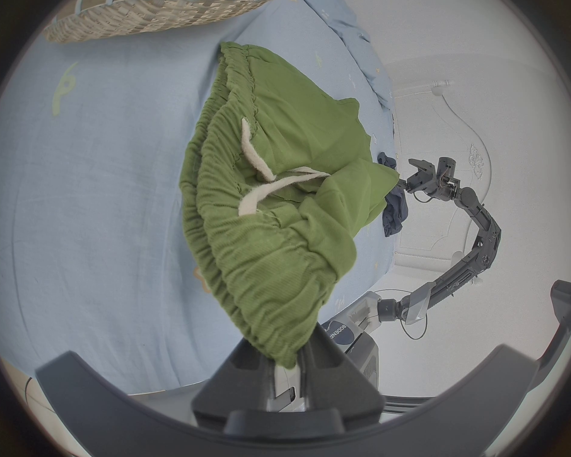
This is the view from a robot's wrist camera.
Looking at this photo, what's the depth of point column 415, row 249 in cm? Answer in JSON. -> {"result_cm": 78.2}
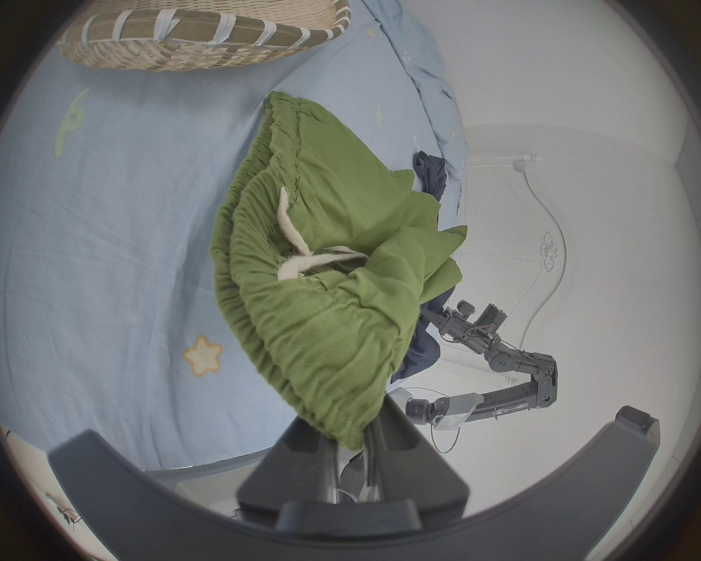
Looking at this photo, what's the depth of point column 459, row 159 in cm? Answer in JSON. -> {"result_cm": 70.4}
